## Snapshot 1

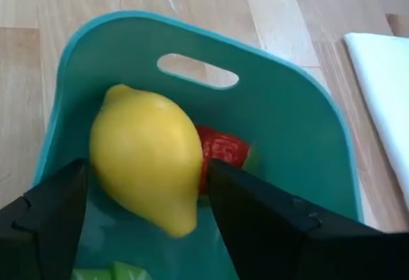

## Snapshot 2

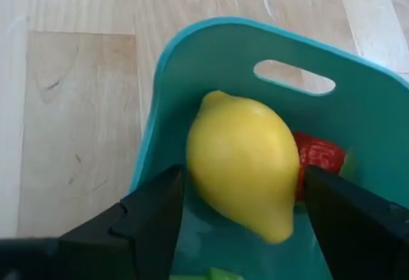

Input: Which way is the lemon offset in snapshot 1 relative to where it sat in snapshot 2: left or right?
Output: Left
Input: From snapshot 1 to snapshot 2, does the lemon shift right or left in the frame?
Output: Right
